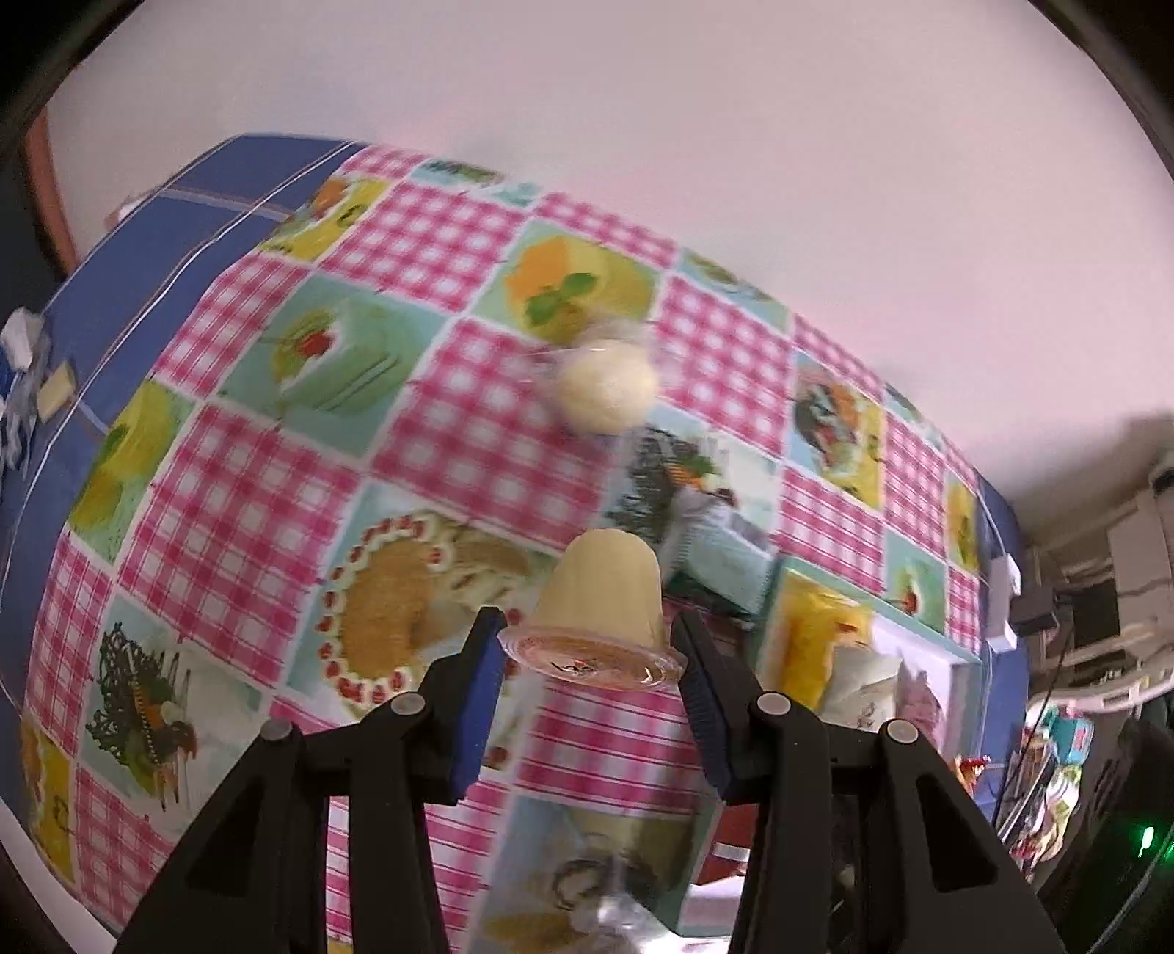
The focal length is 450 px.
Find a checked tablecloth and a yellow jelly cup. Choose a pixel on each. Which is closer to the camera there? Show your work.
Checked tablecloth: pixel (242, 507), depth ≈ 18.7 cm
Yellow jelly cup: pixel (605, 595), depth ≈ 10.7 cm
Compare the depths: 10.7 < 18.7
Answer: yellow jelly cup
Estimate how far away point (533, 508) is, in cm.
23.9
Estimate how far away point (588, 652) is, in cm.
10.4
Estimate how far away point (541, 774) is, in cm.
19.2
